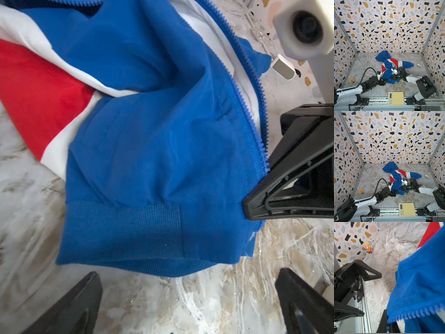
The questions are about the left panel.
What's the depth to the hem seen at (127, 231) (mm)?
It's roughly 145 millimeters from the lens.
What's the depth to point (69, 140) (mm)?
It's roughly 180 millimeters from the lens.
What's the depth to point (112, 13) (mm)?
It's roughly 166 millimeters from the lens.
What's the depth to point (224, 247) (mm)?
It's roughly 125 millimeters from the lens.
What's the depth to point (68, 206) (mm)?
It's roughly 157 millimeters from the lens.
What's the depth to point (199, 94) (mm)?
It's roughly 130 millimeters from the lens.
